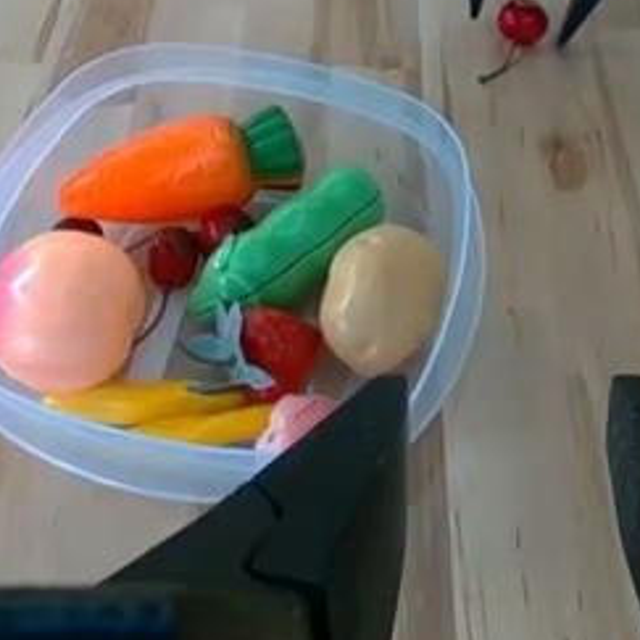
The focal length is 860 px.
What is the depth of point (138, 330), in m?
0.301
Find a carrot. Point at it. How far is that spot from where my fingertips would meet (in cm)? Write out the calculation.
Where the fingertips would meet: pixel (525, 421), depth ≈ 11.0 cm
Carrot: pixel (190, 169), depth ≈ 31.8 cm
Forward = object depth - fingertip depth = 31.8 - 11.0 = 20.8 cm
Right of the fingertips ≈ -10.5 cm
Down from the fingertips ≈ -5.7 cm
Distance = √(forward² + right² + down²) = √(20.8² + (-10.5)² + (-5.7)²) = 24.0 cm
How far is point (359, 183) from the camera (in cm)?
33.3
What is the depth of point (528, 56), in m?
0.443
